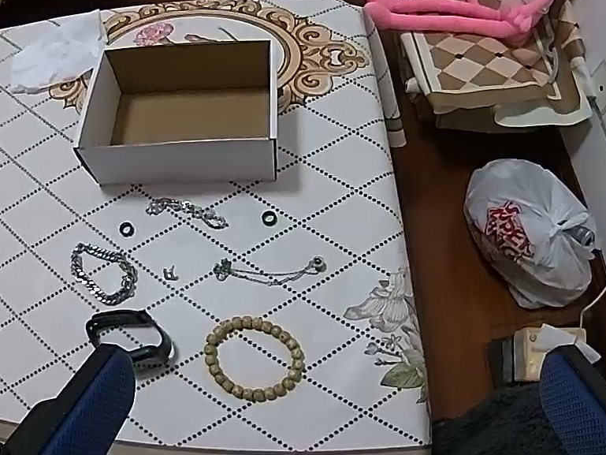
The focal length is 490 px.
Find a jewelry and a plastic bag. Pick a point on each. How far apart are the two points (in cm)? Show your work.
Jewelry: at (228, 326), depth: about 38.5 cm
Plastic bag: at (526, 219), depth: about 75.8 cm
Gap in the image plane: about 40.8 cm
Depth gap = 75.8 - 38.5 = 37.3 cm
Distance = sqrt(gap in the image plane^2 + depth gap^2) = sqrt(40.8^2 + 37.3^2) = 55.3 cm
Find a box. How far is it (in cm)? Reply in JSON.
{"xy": [172, 113], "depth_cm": 47.6}
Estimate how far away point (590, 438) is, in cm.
8.1
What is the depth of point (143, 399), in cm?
35.5
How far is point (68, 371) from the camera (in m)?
0.356
